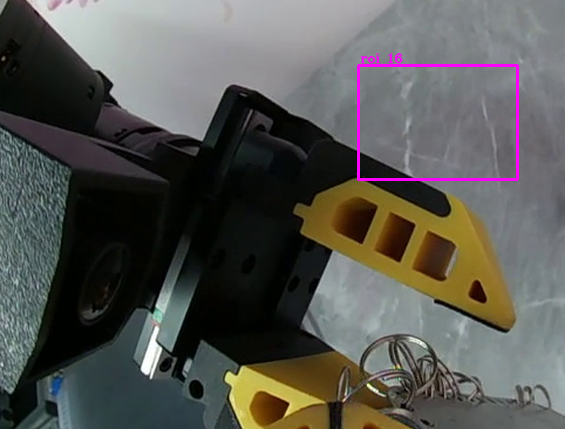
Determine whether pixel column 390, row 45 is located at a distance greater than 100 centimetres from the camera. No.
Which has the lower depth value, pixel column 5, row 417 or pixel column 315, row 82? Pixel column 315, row 82.
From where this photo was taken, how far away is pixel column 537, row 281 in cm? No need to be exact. Roughly 38 centimetres.
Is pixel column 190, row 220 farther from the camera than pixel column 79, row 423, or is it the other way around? Pixel column 79, row 423.
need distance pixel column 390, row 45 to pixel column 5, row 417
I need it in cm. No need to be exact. Roughly 290 centimetres.
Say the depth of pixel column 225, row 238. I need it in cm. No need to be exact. Roughly 14 centimetres.
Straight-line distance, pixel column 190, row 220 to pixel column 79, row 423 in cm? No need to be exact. Roughly 71 centimetres.
